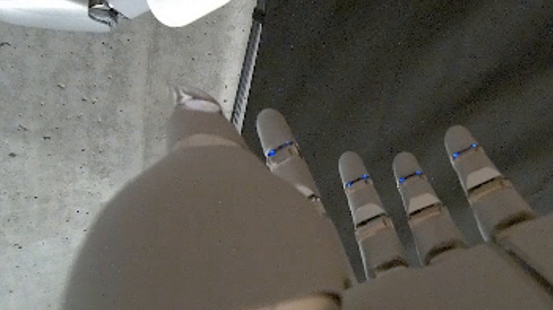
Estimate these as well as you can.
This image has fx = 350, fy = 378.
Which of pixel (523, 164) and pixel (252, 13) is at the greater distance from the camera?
Given pixel (523, 164) and pixel (252, 13), the farther one from the lens is pixel (252, 13).
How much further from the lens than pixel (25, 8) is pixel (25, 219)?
Pixel (25, 219) is more remote from the camera than pixel (25, 8) by 56.9 centimeters.
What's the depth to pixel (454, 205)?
Relative to the camera, pixel (454, 205) sits at a depth of 55.0 centimeters.
